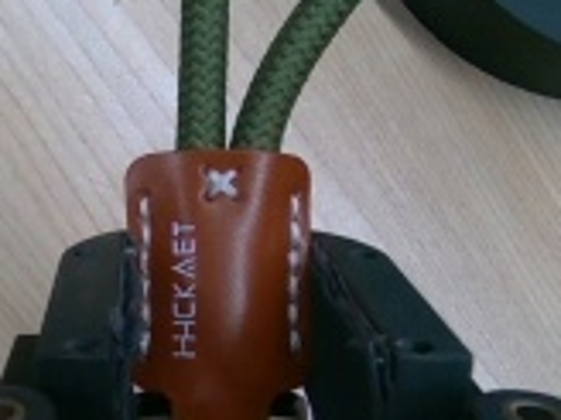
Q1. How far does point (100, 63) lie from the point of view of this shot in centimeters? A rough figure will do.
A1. about 22 cm

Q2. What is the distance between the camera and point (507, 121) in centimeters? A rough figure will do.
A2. about 24 cm

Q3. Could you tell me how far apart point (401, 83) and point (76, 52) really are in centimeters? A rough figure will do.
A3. about 10 cm

